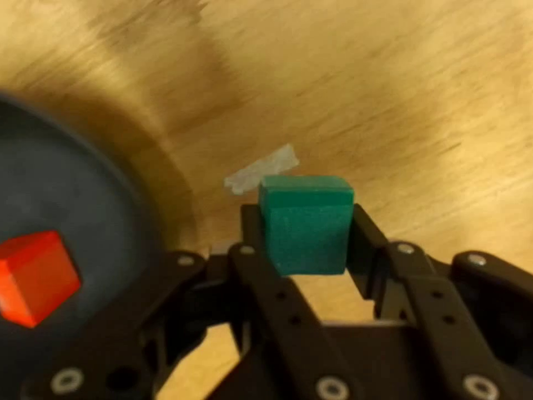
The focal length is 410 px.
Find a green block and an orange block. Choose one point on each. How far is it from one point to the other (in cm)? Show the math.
Green block: at (310, 238), depth ≈ 15.2 cm
Orange block: at (29, 277), depth ≈ 21.8 cm
Difference in the image plane ≈ 14.0 cm
Depth difference = 21.8 - 15.2 = 6.6 cm
Distance = √(difference in the image plane² + depth difference²) = √(14.0² + 6.6²) = 15.5 cm
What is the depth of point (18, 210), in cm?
23.7
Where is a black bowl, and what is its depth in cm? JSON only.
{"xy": [8, 178], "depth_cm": 22.9}
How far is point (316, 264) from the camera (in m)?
0.157
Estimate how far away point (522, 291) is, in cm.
10.5
